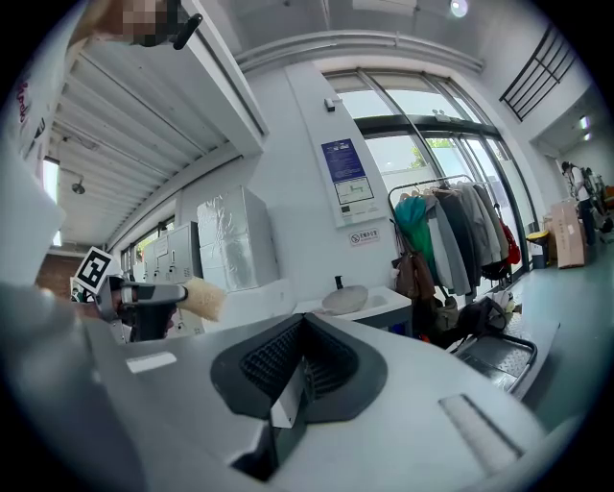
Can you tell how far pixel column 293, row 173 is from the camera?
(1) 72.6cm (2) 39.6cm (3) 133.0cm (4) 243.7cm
(3) 133.0cm
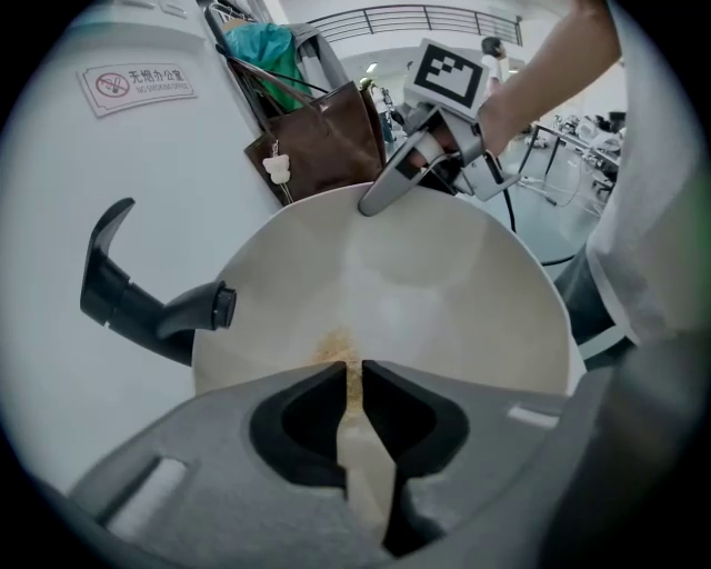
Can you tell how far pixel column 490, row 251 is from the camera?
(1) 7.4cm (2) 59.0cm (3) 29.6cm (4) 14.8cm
(4) 14.8cm
